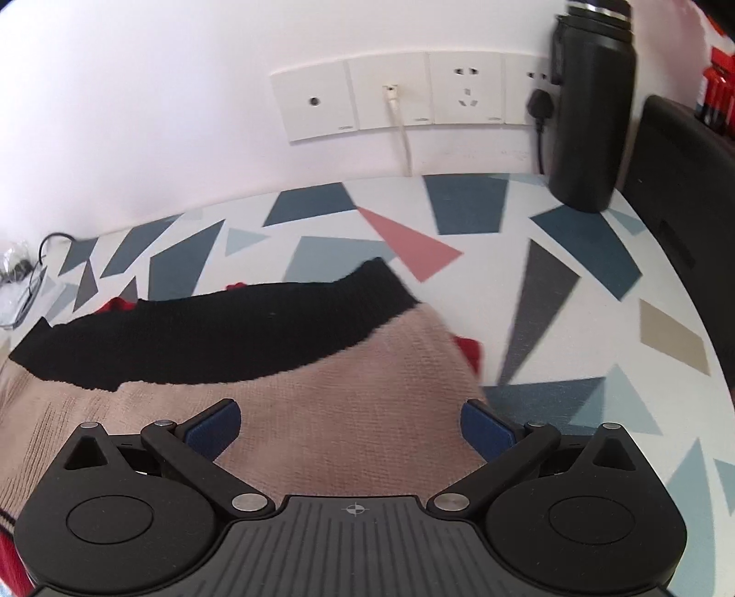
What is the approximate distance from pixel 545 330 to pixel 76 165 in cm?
65.6

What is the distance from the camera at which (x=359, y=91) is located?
31.6cm

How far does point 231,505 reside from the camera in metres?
0.055

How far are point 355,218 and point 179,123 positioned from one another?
26.7cm

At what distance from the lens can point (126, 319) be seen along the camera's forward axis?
0.284 meters

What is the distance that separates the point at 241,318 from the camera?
255 millimetres

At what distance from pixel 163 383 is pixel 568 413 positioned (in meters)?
0.284

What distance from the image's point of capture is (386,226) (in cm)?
33.2

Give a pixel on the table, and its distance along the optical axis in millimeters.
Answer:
(573,294), 239 millimeters

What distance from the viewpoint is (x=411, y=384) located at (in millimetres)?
176

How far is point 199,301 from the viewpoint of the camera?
280mm

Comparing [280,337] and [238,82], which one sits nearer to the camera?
[280,337]

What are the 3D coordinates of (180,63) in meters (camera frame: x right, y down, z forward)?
(-0.197, -0.299, 0.285)

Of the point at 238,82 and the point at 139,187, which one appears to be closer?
the point at 238,82

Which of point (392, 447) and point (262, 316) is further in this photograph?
point (262, 316)

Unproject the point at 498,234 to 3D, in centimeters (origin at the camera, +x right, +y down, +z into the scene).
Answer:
(14.4, -7.7, 29.6)

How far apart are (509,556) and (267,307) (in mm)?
239

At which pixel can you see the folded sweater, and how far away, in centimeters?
[348,391], 18.9 centimeters

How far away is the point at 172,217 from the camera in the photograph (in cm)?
44.7
